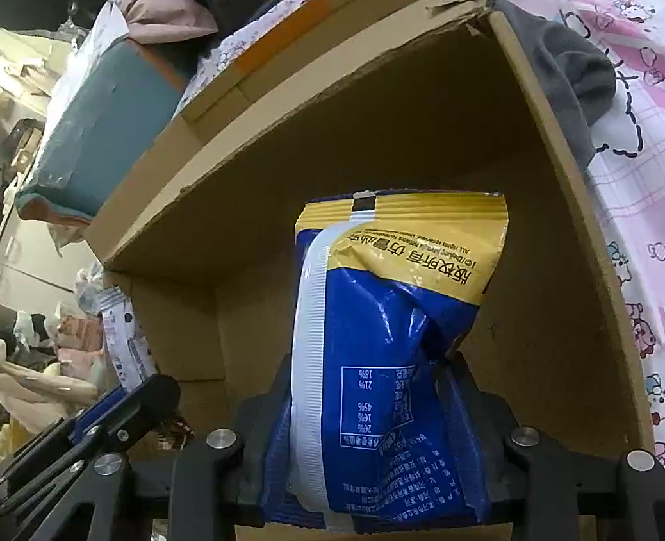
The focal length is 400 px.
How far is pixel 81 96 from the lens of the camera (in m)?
0.549

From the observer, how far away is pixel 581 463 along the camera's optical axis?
0.068 meters

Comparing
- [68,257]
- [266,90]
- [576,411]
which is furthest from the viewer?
[68,257]

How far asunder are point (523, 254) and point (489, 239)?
3.80 inches

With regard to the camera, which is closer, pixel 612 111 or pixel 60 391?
pixel 612 111

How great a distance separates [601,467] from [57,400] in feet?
5.584

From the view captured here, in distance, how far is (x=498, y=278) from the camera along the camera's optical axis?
0.183m

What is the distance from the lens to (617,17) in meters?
0.172

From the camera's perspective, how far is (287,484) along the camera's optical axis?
0.087m

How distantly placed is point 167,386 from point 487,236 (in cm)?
15.5

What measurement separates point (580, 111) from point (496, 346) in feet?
0.442

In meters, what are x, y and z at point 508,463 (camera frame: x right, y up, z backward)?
(0.036, -0.041, -0.069)

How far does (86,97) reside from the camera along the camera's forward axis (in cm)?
55.0

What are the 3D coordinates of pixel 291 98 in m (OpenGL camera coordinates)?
(-0.018, 0.072, -0.154)

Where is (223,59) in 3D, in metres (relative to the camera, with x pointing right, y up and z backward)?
(-0.223, 0.408, -0.675)

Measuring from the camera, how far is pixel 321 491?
8.8 centimetres

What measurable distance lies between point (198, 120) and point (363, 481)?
0.358m

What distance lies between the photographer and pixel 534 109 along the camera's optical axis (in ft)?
0.297

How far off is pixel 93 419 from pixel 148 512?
0.390 feet

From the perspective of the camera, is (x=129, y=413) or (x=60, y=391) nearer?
(x=129, y=413)

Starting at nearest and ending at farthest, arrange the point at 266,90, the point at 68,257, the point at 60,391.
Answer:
1. the point at 266,90
2. the point at 60,391
3. the point at 68,257

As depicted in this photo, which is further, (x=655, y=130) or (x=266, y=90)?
(x=266, y=90)

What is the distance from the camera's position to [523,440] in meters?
0.072
